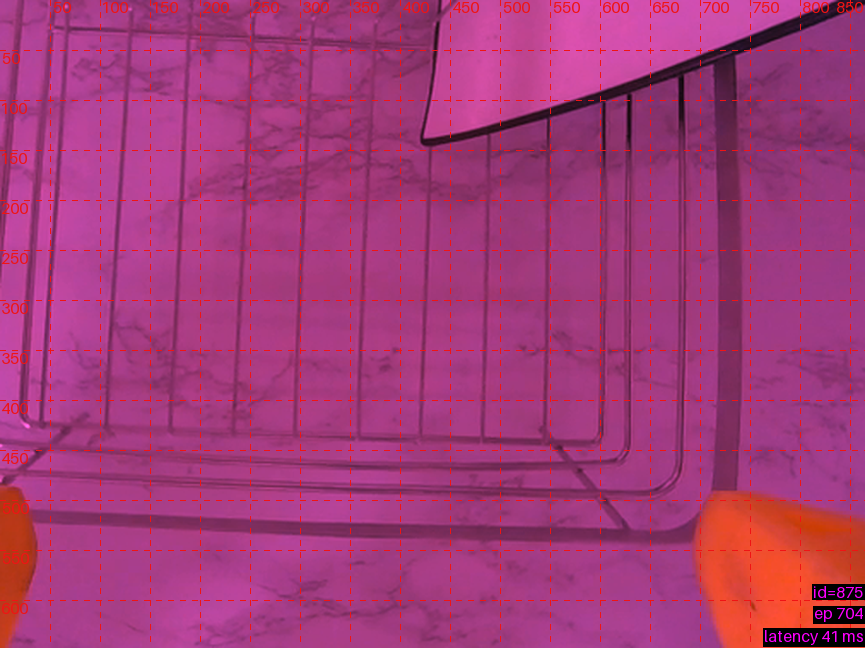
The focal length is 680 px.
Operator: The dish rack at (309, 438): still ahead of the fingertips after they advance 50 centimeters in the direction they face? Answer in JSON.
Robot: {"answer": false}
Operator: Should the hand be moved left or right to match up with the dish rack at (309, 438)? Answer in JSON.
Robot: {"answer": "left"}
